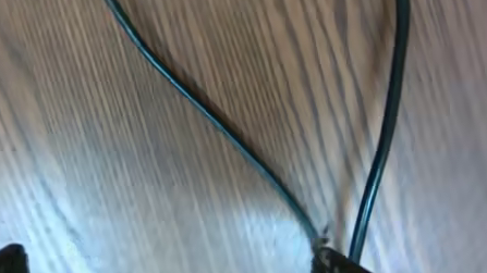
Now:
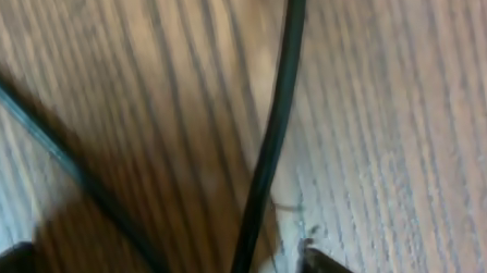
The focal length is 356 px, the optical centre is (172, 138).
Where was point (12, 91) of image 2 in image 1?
[227, 128]
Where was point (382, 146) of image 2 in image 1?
[470, 160]
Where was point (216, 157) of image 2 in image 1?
[345, 165]
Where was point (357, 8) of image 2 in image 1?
[448, 68]
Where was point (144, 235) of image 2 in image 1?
[299, 210]
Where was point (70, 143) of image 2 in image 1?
[257, 155]
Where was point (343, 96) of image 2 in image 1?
[437, 127]
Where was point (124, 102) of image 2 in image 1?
[288, 133]
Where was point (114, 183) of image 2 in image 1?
[282, 179]
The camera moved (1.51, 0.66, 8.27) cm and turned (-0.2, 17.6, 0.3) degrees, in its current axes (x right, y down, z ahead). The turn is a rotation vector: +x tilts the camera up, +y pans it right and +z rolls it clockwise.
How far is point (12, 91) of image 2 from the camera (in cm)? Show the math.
Same point in image 1: (227, 128)
Lens distortion: small
With the camera's turn undone = (227, 128) rotated by (0.2, -17.6, -0.3) degrees = (117, 127)
Disparity in x = 117 - 12 = 105 px
Pixels from centre = 117 - 172 = -55 px
Depth = (focal length * move right - pixels from centre * move ahead) / disparity = (356 * 1.51 - (-55) * 8.27) / 105 = (537.56 - (-454.85)) / 105 = 992.41 / 105 = 9.5 cm
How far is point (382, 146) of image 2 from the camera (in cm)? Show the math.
Same point in image 1: (470, 160)
Lens distortion: too large to triangulate
Estimated depth ≈ 11.1 cm
